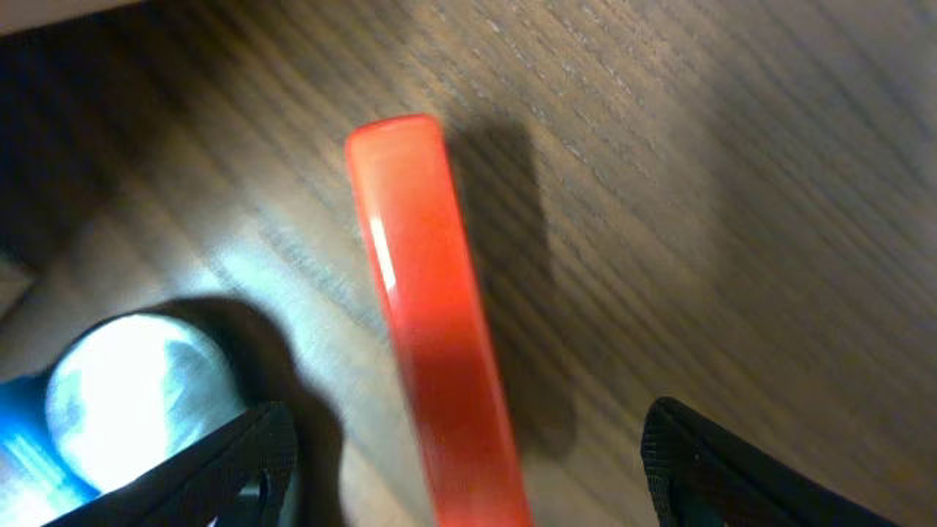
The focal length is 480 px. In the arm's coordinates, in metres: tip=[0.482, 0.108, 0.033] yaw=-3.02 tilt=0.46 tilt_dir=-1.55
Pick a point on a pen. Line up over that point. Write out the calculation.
Pen: pixel (432, 352)
Spot straight below the gripper: (461, 425)
Gap right in the image ≈ -0.006 m
Gap up in the image ≈ 0.016 m
Image right, in the arm's axes = (cos(yaw), sin(yaw)) = (cos(-3.02), sin(-3.02)) = (-0.993, -0.121)
Image up, in the arm's axes = (-sin(yaw), cos(yaw)) = (0.121, -0.993)
Move = gap right × image right + gap up × image up = -0.006 × (-0.993, -0.121) + 0.016 × (0.121, -0.993) = (0.008, -0.015) m
Goal = tip + move = (0.482, 0.108) + (0.008, -0.015) = (0.490, 0.093) m
Length of the move = √(0.008² + (-0.015)²) = 0.017 m
Lined up to begin with (within 0.02 m)? 0.017 < 0.02, so yes
